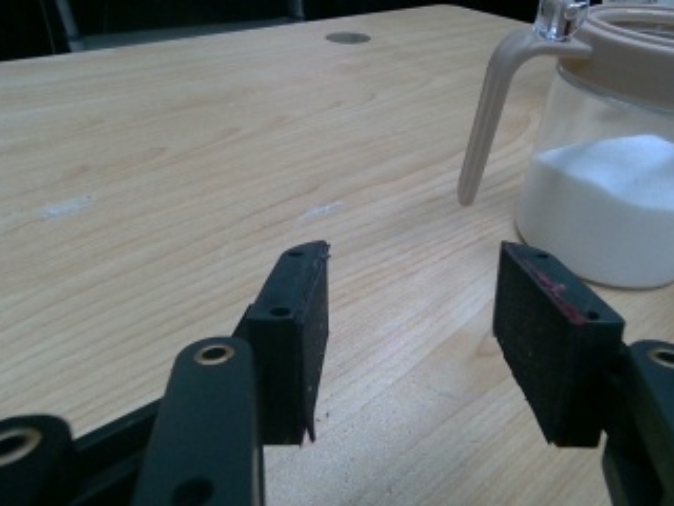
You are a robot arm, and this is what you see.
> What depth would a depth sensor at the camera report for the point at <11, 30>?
136.9 centimeters
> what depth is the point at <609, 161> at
16.0 centimeters
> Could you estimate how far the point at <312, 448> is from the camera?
13.3 centimeters
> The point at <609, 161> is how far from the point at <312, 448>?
14.2 centimeters
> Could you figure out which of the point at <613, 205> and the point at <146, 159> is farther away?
the point at <146, 159>
